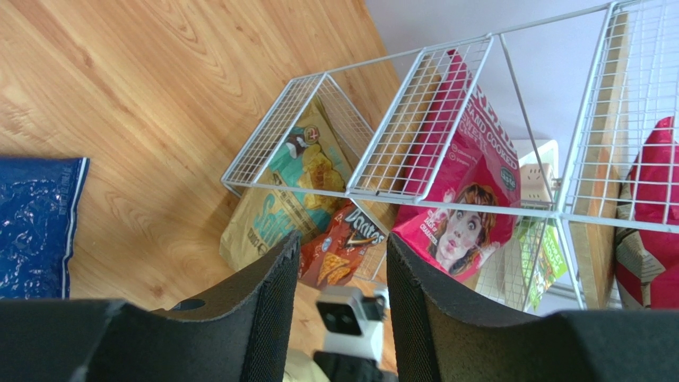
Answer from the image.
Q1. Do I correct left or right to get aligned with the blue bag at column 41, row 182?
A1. That's left.

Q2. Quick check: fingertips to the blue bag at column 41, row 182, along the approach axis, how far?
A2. 0.128 m or so.

